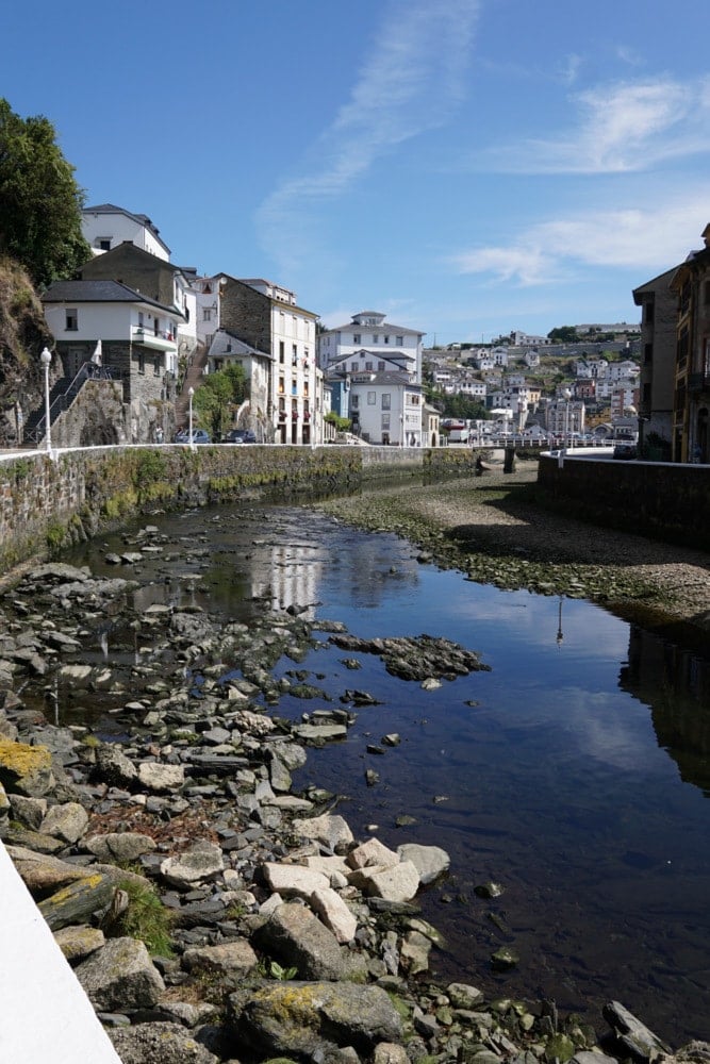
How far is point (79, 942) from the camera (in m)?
5.555
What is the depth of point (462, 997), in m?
6.641
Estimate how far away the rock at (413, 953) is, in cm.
713.7
